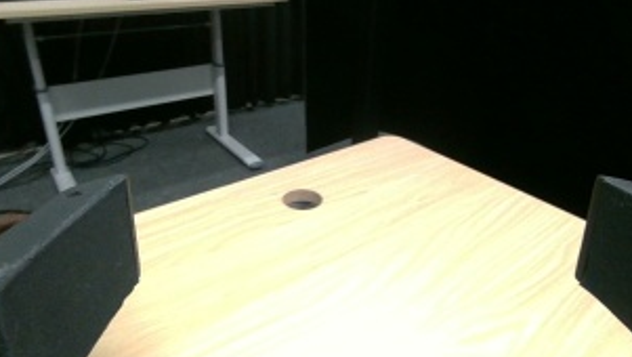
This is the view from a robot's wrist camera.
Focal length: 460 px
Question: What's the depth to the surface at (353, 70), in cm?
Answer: 178.1 cm.

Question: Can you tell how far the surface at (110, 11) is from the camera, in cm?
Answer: 152.5 cm.

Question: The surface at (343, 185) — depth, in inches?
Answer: 23.9 in.

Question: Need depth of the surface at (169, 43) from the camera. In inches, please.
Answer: 87.3 in.

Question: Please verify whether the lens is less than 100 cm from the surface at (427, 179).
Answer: Yes.

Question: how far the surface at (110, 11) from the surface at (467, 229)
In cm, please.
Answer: 146.9 cm.

